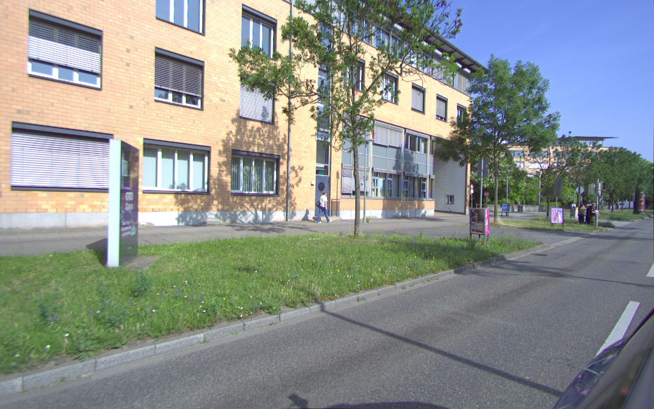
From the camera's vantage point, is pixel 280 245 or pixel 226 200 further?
pixel 226 200

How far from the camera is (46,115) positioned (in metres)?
11.1

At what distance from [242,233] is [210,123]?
5.69m

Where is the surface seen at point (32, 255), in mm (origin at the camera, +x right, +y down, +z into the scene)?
(-5896, 1082, 6877)

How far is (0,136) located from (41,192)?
193 centimetres

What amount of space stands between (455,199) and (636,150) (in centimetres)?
3932

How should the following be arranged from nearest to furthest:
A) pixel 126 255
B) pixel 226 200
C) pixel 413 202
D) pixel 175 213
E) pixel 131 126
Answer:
pixel 126 255
pixel 131 126
pixel 175 213
pixel 226 200
pixel 413 202

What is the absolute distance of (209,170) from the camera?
15.0 meters

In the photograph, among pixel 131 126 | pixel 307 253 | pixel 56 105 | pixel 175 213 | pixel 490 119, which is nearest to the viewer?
pixel 307 253

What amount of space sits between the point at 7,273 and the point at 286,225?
1025cm

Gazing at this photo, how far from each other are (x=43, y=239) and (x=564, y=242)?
60.0ft

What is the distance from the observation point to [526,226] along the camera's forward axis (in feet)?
64.4

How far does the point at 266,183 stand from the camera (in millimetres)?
18057

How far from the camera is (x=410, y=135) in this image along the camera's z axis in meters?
29.7

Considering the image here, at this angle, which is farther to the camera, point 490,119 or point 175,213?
point 490,119

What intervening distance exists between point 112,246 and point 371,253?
565cm

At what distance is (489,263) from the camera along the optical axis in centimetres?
873

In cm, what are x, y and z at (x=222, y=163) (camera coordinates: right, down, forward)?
(-454, -163, 1542)

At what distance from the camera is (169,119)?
45.2 feet

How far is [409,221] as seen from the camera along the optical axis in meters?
20.2

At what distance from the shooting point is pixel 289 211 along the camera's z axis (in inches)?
707

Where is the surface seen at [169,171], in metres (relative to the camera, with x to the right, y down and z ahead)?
(-6.54, -1.17, 14.46)

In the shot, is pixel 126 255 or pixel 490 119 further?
pixel 490 119
